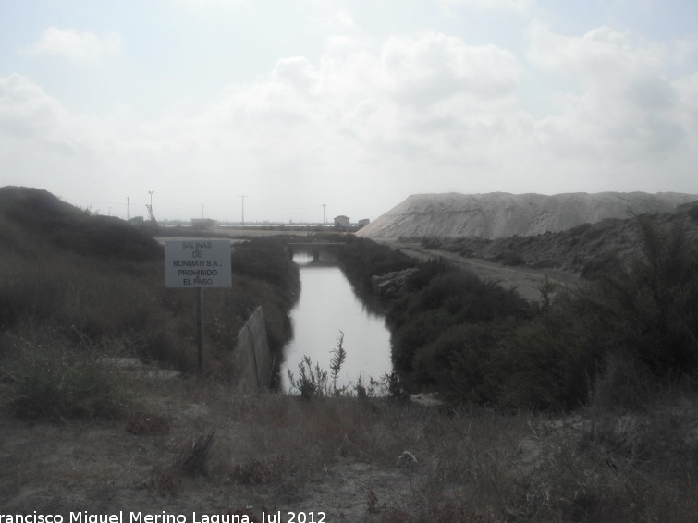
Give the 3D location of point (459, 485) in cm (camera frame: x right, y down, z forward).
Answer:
(80, 162, 504)

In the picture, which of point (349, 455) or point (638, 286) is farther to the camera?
point (638, 286)

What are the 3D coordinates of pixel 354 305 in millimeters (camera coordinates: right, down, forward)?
(326, 2570, 40708)

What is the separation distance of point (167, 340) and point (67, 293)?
2049mm

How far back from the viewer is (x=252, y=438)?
6356mm

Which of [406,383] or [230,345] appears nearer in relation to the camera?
[230,345]

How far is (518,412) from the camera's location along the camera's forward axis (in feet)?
24.8

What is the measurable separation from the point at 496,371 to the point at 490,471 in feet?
19.9

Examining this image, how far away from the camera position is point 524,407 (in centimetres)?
841

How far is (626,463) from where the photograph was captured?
518 centimetres

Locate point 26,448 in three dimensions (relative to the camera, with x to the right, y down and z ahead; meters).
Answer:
(-2.56, 1.48, 5.53)

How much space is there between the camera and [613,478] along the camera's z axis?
4.68m

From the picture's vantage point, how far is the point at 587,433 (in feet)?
18.5

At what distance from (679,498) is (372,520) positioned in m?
1.96

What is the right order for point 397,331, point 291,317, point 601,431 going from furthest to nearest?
point 291,317, point 397,331, point 601,431

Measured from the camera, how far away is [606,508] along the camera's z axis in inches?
174

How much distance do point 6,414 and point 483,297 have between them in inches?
732

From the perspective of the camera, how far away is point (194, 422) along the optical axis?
22.4ft

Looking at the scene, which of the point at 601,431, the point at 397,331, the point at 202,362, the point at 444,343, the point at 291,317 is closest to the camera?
the point at 601,431

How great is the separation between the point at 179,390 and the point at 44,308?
16.0 ft

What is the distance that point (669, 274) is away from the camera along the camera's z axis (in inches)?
313

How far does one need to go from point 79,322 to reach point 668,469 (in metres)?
8.90

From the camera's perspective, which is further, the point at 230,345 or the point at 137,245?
the point at 137,245
